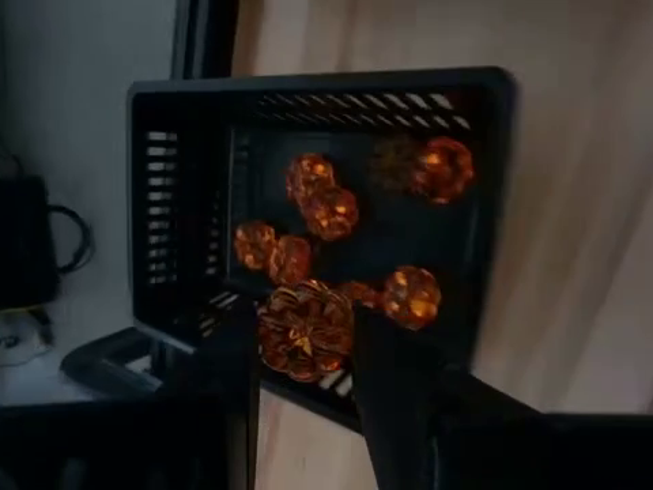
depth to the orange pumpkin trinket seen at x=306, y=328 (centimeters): 10.2
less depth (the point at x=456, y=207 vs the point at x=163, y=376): point at x=456, y=207
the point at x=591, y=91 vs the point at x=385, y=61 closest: point at x=591, y=91
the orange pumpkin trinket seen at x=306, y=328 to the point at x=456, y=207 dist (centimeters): 8.9
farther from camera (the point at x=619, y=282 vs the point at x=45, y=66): point at x=45, y=66
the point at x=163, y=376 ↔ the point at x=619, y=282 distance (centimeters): 22.0
